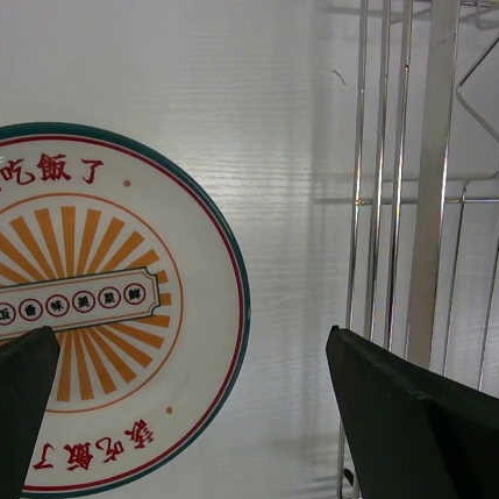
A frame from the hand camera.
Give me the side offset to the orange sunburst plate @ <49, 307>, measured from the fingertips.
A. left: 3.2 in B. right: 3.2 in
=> A
